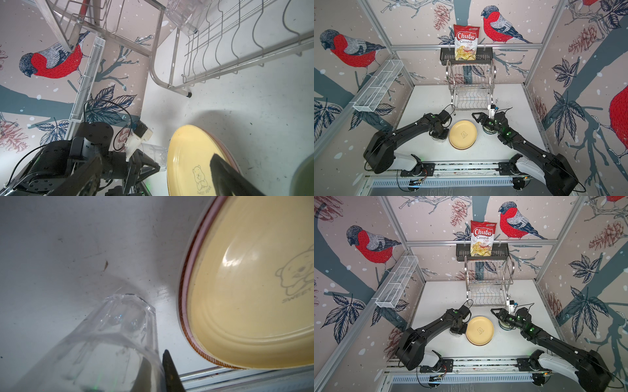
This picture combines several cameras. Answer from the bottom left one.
1. Is the pink plate at [190, 267] left or right of the gripper, and by how much? Reply in plain English.
My estimate is 22 millimetres to the right.
2. I'm the arm. In my wrist camera, how far is the pink plate at [190, 267] above or below where I'm pointing? Reply in plain English.
Approximately 69 millimetres up.
3. What's the z-distance of the pink plate at [190, 267] from the camera? Reply in plain English.
The depth is 69 millimetres.
